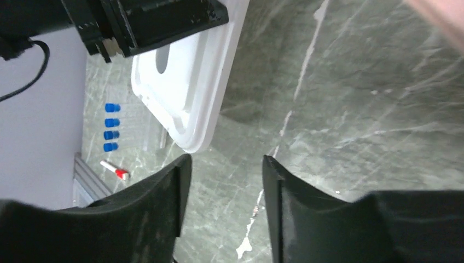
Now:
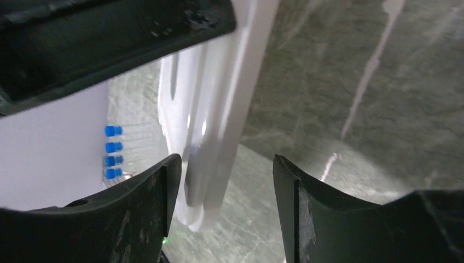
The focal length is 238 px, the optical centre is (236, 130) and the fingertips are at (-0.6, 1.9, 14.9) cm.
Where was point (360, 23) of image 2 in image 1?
[302, 25]
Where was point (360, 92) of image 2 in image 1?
[304, 68]
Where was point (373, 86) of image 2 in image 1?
[311, 64]
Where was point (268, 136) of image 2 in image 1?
[243, 105]
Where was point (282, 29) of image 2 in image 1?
[252, 28]
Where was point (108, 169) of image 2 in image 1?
[106, 143]
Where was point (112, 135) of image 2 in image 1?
[112, 111]
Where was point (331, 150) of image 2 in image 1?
[288, 109]
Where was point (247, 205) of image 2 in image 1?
[228, 163]
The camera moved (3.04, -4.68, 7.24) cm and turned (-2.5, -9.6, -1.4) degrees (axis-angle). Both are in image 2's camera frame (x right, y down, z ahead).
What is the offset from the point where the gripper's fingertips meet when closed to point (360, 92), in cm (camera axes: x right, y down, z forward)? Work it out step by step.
Same point in image 1: (304, 68)
Lens distortion: small
Without the rotation = (304, 68) rotated by (2.5, 9.6, 1.4) degrees = (353, 55)
Parallax in y = 55 - 92 = -37 px
Pixels from centre = 55 - 130 = -75 px
Depth = (focal length × move down - pixels from centre × move ahead) / parallax = (238 × (-4.68) - (-75) × 7.24) / (-37) = (-1113.84 - (-543)) / (-37) = -570.84 / (-37) = 15.4 cm
Right of the camera = (x - centre x) × depth / focal length = (360 - 236) × 15.4 / 238 = 8.0 cm
Down from the camera = (y - centre y) × depth / focal length = (92 - 130) × 15.4 / 238 = -2.5 cm
Offset = (right, down, depth) - fingertips = (8.0, -2.5, 15.4) - (-0.6, 1.9, 14.9) = (8.6, -4.4, 0.5) cm
If I closed now, would that point be between the fingertips? no
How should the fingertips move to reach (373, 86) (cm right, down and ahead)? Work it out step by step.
Same point in image 1: (311, 64)
Lens distortion: small
Without the rotation = (311, 64) rotated by (2.5, 9.6, 1.4) degrees = (361, 50)
Parallax in y = 50 - 86 = -36 px
Pixels from centre = 50 - 130 = -80 px
Depth = (focal length × move down - pixels from centre × move ahead) / parallax = (238 × (-4.68) - (-80) × 7.24) / (-36) = (-1113.84 - (-579.2)) / (-36) = -534.64 / (-36) = 14.9 cm
Right of the camera = (x - centre x) × depth / focal length = (373 - 236) × 14.9 / 238 = 8.6 cm
Down from the camera = (y - centre y) × depth / focal length = (86 - 130) × 14.9 / 238 = -2.8 cm
Offset = (right, down, depth) - fingertips = (8.6, -2.8, 14.9) - (-0.6, 1.9, 14.9) = (9.2, -4.7, 0.0) cm
If I closed now, would that point be between the fingertips? no
